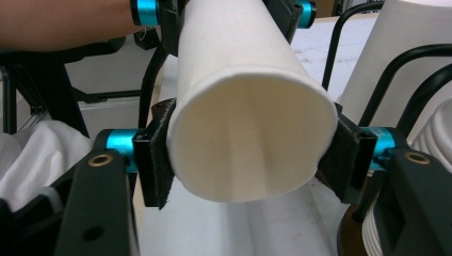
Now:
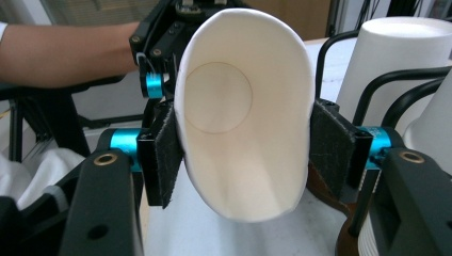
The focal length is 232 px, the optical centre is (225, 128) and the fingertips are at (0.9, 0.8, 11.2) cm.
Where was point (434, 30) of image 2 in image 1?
out of view
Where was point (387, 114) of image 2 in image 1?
[415, 94]
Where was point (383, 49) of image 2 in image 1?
[413, 19]
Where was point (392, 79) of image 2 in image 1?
[423, 54]
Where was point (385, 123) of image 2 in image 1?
[411, 104]
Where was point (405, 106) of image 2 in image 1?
[438, 85]
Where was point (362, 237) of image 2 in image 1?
[367, 224]
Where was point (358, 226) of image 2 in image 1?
[364, 212]
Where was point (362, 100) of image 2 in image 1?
[384, 79]
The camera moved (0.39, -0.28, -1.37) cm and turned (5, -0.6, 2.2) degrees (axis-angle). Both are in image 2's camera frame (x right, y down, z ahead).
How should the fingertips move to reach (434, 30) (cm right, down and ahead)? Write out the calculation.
Match in image 1: out of view, so can't triangulate
Depth ≈ 14.4 cm
Right of the camera = (x − centre x) × depth / focal length = (434 − 225) × 14.4 / 232 = 13.0 cm
Down from the camera = (y − centre y) × depth / focal length = (30 − 128) × 14.4 / 232 = -6.1 cm
From the fingertips = (right, down, depth) − fingertips = (13.0, -6.1, 14.4) − (0.9, 0.8, 11.2) = (12.1, -6.9, 3.2) cm
Between the fingers? no
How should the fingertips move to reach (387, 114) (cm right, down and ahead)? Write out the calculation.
Match in image 1: (415, 94)
Lens distortion: small
With the camera's turn undone = (415, 94) rotated by (-5, 0.6, -2.2) degrees = (416, 107)
Disparity in x = 416 − 387 = 29 px
Pixels from centre = 416 − 225 = 191 px
Depth = (focal length × move right − pixels from centre × move ahead) / disparity = (232 × 0.39 − 191 × (-1.37)) / 29 = (90.48 − (-261.67)) / 29 = 352.15 / 29 = 12.1 cm
Right of the camera ≈ 8.6 cm
Down from the camera ≈ -0.7 cm
From the fingertips = (right, down, depth) − fingertips = (8.6, -0.7, 12.1) − (0.9, 0.8, 11.2) = (7.7, -1.5, 0.9) cm
Between the fingers? no
